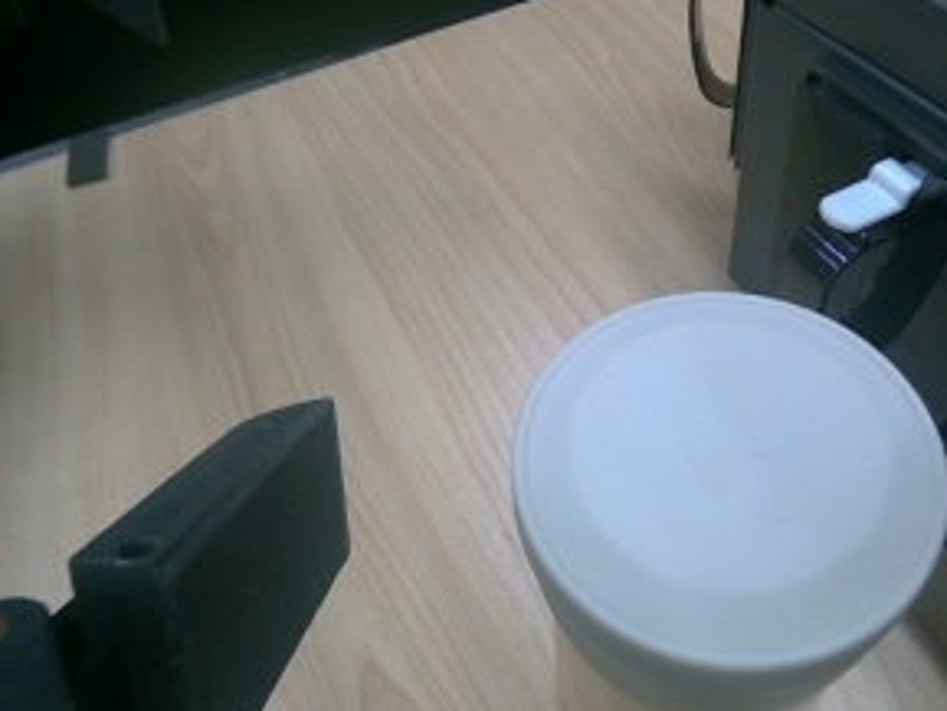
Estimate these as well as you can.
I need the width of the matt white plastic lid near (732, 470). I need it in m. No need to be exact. 0.06 metres or so.
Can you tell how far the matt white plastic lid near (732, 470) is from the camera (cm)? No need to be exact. About 11 centimetres.
